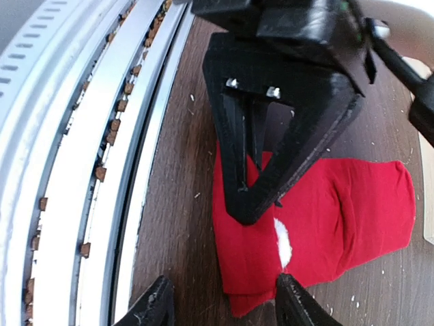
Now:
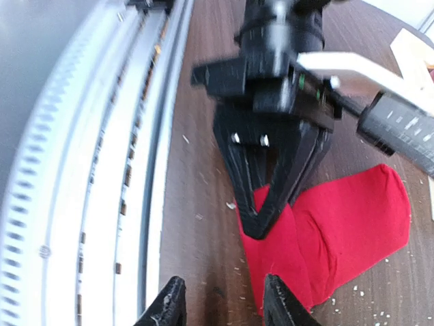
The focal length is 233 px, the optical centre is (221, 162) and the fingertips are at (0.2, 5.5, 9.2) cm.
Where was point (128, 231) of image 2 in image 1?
[102, 203]
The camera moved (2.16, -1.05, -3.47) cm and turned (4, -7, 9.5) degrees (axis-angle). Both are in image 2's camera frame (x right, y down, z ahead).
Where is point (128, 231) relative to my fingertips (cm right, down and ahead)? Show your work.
In image 1: (102, 203)
Lens distortion: significant, but it mostly cancels in the depth
Corrected for the turn = (102, 203) rotated by (-4, 7, -9.5) degrees = (143, 234)
Parallax in x = 143 - 128 = 15 px
Pixels from centre = 143 - 221 = -78 px
Depth = (focal length * move right - pixels from centre * move ahead) / parallax = (233 * 2.16 - (-78) * (-3.47)) / 15 = (503.28 - 270.66) / 15 = 232.62 / 15 = 15.5 cm
Right of the camera ~ -6.8 cm
Down from the camera ~ 5.0 cm
From the fingertips = (right, down, depth) - fingertips = (-6.8, 5.0, 15.5) - (0.2, 5.5, 9.2) = (-7.0, -0.5, 6.3) cm
Between the fingers? no
